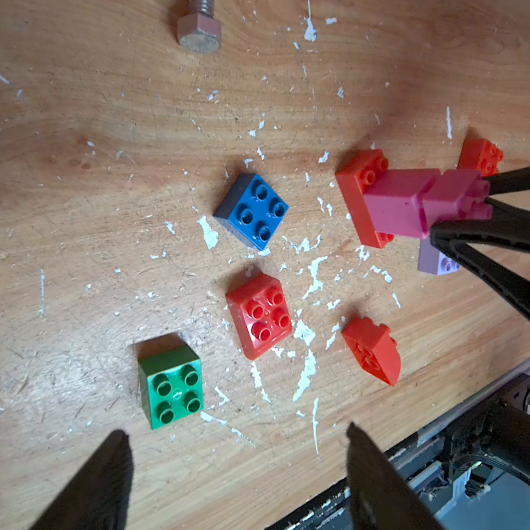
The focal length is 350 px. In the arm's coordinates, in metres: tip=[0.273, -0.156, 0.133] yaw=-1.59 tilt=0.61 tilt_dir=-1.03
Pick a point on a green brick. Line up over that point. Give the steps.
Green brick: at (171, 378)
Going straight down, the gripper lands at: (125, 316)
Offset right in the image ≈ 0.019 m
Offset up in the image ≈ -0.032 m
Image right, in the arm's axes = (cos(yaw), sin(yaw)) = (cos(-1.59), sin(-1.59)) = (-0.019, -1.000)
Image up, in the arm's axes = (-sin(yaw), cos(yaw)) = (1.000, -0.019)
Move = offset right × image right + offset up × image up = 0.019 × (-0.019, -1.000) + (-0.032) × (1.000, -0.019) = (-0.032, -0.018) m
Target = tip + move = (0.273, -0.156) + (-0.032, -0.018) = (0.241, -0.174) m
Length of the move = √((-0.032)² + (-0.018)²) = 0.037 m
Lined up already (within 0.02 m)? 0.037 ≥ 0.02, so no
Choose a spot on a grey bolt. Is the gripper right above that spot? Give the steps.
Grey bolt: at (198, 29)
Going straight down, the gripper lands at: (125, 316)
Offset right in the image ≈ 0.036 m
Offset up in the image ≈ 0.137 m
Image right, in the arm's axes = (cos(yaw), sin(yaw)) = (cos(-1.59), sin(-1.59)) = (-0.019, -1.000)
Image up, in the arm's axes = (-sin(yaw), cos(yaw)) = (1.000, -0.019)
Move = offset right × image right + offset up × image up = 0.036 × (-0.019, -1.000) + 0.137 × (1.000, -0.019) = (0.136, -0.039) m
Target = tip + move = (0.273, -0.156) + (0.136, -0.039) = (0.409, -0.195) m
Length of the move = √(0.136² + (-0.039)²) = 0.141 m
Lined up (within 0.02 m)? 0.141 ≥ 0.02, so no
